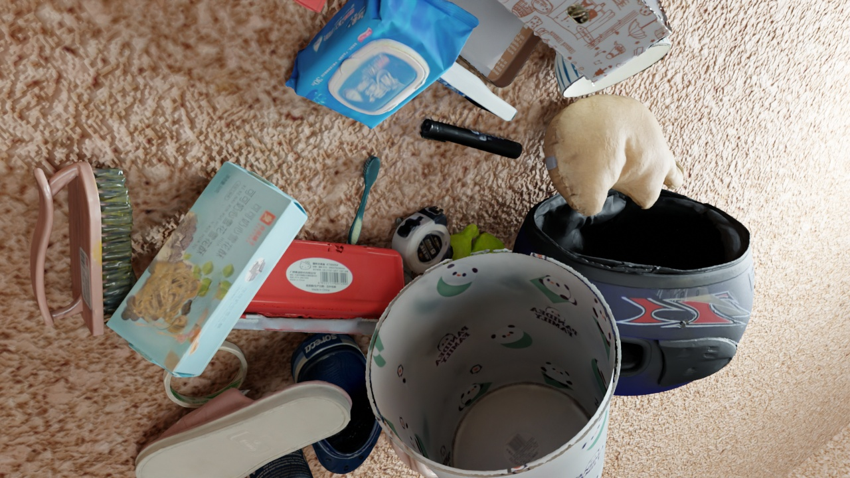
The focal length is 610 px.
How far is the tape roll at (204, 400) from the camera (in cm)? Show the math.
Opposite edges: (168, 398), (245, 357)
Real span across the view ≈ 9.3 cm
Span in the image = sqrt((245 - 168)^2 + (398 - 357)^2) = 87 px
Depth = focal length * real span / span in the image = 610 * 9.3 / 87 = 65.2 cm
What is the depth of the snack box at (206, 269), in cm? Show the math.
Opposite edges: (267, 181), (145, 359)
Real span across the view ≈ 18.6 cm
Span in the image = sqrt((267 - 145)^2 + (359 - 181)^2) = 216 px
Depth = focal length * real span / span in the image = 610 * 18.6 / 216 = 52.5 cm
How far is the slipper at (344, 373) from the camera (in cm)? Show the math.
Opposite edges: (316, 333), (356, 468)
Real span across the view ≈ 17.0 cm
Span in the image = sqrt((356 - 316)^2 + (468 - 333)^2) = 141 px
Depth = focal length * real span / span in the image = 610 * 17.0 / 141 = 73.5 cm
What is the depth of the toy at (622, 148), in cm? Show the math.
Opposite edges: (543, 155), (674, 155)
Real span across the view ≈ 15.5 cm
Span in the image = 674 - 543 = 131 px
Depth = focal length * real span / span in the image = 610 * 15.5 / 131 = 72.2 cm
